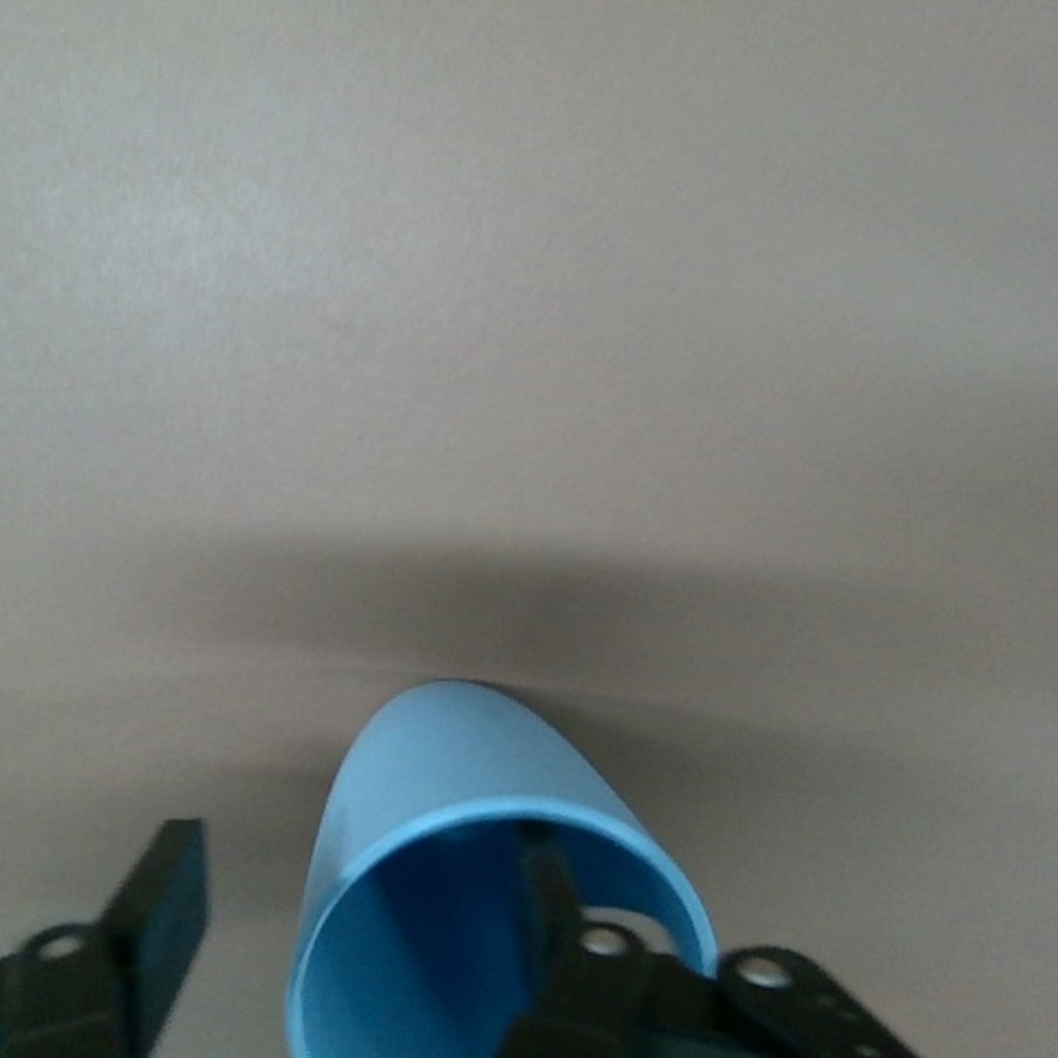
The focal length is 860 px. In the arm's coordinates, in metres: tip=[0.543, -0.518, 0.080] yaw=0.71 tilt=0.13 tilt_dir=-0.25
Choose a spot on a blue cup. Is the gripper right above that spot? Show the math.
Blue cup: pixel (481, 884)
Where the gripper would land: (355, 802)
Offset right in the image ≈ 0.034 m
Offset up in the image ≈ -0.046 m
Image right, in the arm's axes = (cos(yaw), sin(yaw)) = (cos(0.71), sin(0.71)) = (0.758, 0.652)
Image up, in the arm's axes = (-sin(yaw), cos(yaw)) = (-0.652, 0.758)
Move = offset right * image right + offset up * image up = 0.034 * (0.758, 0.652) + (-0.046) * (-0.652, 0.758) = (0.056, -0.013) m
New position = tip + move = (0.543, -0.518) + (0.056, -0.013) = (0.599, -0.531) m
Distance to move = sqrt(0.056^2 + (-0.013)^2) = 0.057 m
Lined up (within 0.02 m)? 0.057 >= 0.02, so no
